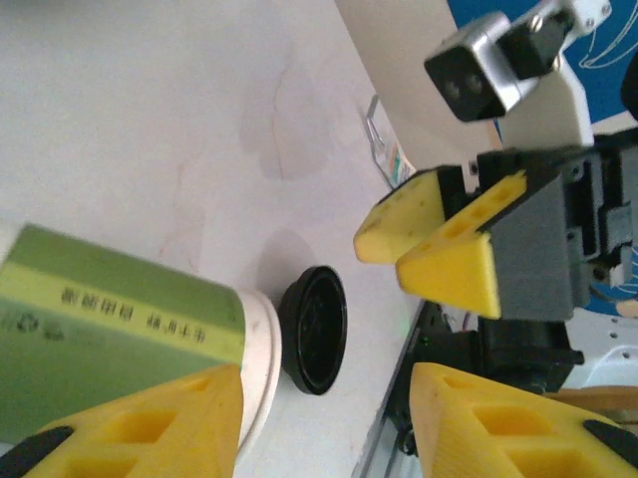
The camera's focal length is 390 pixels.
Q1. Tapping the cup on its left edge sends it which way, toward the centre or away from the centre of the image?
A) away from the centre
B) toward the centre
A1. B

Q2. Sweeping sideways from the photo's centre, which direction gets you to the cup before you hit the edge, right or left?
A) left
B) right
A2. A

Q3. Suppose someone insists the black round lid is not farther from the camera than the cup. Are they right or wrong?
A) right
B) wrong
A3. B

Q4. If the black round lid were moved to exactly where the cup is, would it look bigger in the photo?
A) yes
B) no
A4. A

